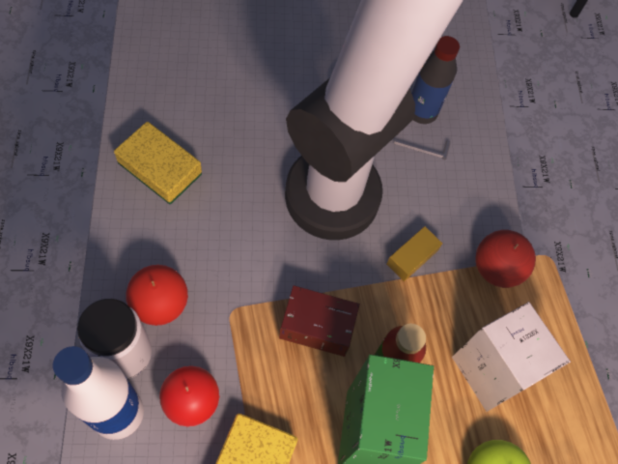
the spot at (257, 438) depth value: 30.4 inches
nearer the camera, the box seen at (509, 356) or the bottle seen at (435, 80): The box
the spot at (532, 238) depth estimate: 67.4 inches
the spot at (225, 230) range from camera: 35.9 inches
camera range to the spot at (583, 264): 66.6 inches
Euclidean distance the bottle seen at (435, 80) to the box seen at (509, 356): 14.8 inches
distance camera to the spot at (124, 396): 27.1 inches
